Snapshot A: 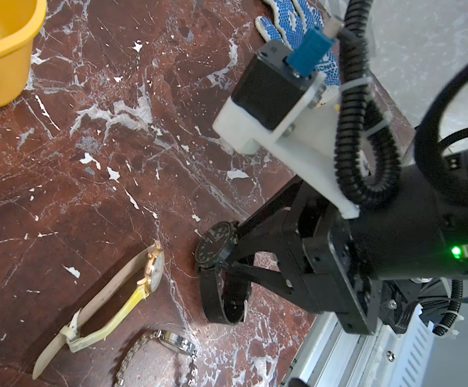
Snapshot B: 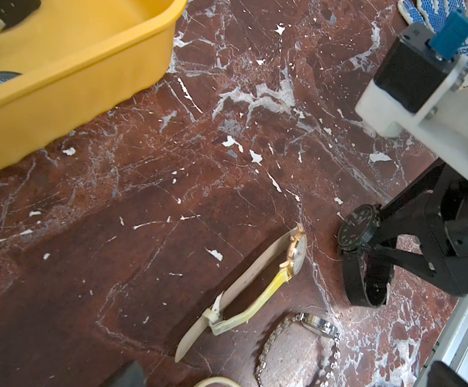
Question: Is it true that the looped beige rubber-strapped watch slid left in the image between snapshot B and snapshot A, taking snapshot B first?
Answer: yes

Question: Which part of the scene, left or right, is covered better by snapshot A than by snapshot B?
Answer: right

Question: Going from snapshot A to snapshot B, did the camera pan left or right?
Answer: left

